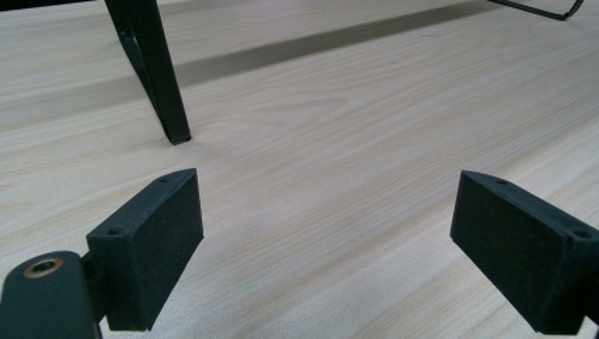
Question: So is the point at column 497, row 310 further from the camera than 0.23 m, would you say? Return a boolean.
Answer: false

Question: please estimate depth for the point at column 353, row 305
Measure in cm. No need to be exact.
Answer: Roughly 16 cm from the viewpoint.

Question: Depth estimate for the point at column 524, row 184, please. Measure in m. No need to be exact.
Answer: Maybe 0.22 m.

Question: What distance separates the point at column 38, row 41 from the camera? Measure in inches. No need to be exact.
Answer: About 16 in from the camera.

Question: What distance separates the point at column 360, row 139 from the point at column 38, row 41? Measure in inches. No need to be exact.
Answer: Straight line: 17 in.

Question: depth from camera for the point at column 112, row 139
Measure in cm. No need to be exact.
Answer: That's 25 cm.

